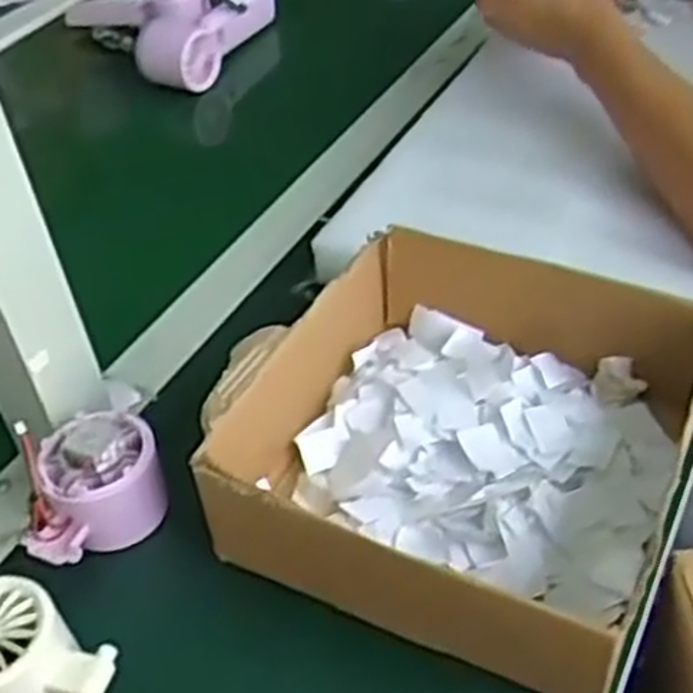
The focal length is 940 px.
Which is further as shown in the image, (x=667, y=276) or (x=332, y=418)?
(x=667, y=276)

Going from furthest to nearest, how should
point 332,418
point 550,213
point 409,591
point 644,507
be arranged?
1. point 550,213
2. point 332,418
3. point 644,507
4. point 409,591

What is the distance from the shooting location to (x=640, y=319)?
0.49 m

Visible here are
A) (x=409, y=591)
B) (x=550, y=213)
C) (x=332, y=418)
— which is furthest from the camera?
(x=550, y=213)

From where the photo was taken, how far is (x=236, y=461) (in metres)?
0.45

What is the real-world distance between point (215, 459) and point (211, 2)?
0.56 m

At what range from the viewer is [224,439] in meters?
0.44

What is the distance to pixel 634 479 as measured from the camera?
0.47 meters

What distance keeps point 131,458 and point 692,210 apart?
0.37 metres

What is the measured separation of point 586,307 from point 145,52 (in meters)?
0.48

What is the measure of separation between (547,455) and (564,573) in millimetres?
63

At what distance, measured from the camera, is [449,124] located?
26.52 inches

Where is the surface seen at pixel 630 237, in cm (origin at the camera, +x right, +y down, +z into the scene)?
(18.9, -7.3, 61.4)

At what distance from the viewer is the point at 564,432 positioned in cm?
48.4

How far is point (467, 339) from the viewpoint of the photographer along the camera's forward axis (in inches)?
21.48

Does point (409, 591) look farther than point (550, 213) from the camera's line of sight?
No

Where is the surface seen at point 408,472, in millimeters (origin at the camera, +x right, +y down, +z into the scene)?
(31, 63, 471)

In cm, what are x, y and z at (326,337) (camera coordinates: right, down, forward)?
(-1.1, -0.5, 51.9)

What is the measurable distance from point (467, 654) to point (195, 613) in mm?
136

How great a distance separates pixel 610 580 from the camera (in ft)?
1.42

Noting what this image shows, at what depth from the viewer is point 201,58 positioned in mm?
818

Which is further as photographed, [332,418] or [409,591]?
[332,418]

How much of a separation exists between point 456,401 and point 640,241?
0.668 feet
